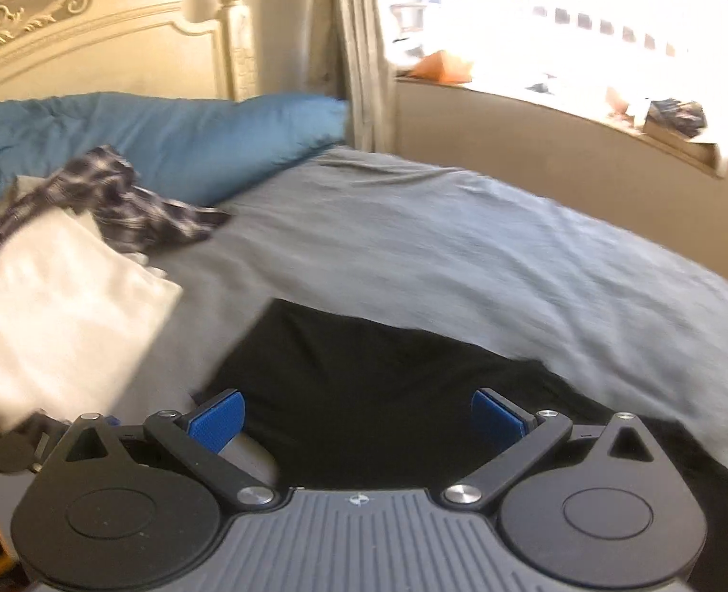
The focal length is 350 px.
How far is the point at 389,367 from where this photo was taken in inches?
12.91

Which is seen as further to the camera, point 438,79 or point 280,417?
point 438,79

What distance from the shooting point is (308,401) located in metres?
0.300

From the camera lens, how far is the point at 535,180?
47.13 inches

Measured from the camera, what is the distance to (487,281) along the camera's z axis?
433 millimetres

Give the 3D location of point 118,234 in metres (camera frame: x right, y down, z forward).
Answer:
(-0.332, -0.086, 0.391)

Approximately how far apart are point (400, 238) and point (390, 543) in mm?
492

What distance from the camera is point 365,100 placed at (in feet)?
4.087

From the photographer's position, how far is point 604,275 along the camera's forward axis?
0.449 metres

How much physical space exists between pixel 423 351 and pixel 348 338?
0.254 feet

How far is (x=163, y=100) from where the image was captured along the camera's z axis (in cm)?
68.5

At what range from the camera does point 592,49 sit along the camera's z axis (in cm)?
115.9

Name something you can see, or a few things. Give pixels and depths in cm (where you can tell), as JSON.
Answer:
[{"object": "white garment", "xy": [61, 309], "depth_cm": 28.0}, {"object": "curtain", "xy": [362, 51], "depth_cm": 113.6}, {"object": "carved cream headboard", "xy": [100, 42]}]

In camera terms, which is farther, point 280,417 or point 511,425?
point 280,417

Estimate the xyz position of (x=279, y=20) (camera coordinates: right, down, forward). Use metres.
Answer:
(-0.327, -1.090, 1.062)

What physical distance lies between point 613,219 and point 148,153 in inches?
56.01

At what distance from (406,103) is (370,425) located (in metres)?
1.436
